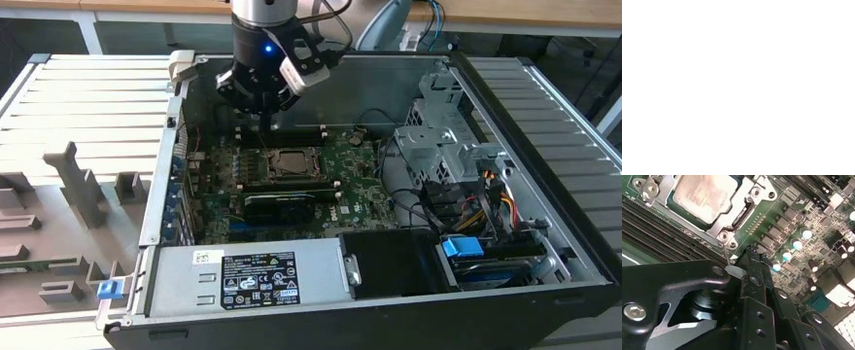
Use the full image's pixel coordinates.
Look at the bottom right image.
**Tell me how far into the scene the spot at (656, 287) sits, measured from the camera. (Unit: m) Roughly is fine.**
0.08

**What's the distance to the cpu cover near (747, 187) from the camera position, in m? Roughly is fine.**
0.20

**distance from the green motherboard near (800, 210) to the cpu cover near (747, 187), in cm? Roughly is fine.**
5

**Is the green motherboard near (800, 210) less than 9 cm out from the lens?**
no

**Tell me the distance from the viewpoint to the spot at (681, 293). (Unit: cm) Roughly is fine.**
9

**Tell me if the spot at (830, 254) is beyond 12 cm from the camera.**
yes

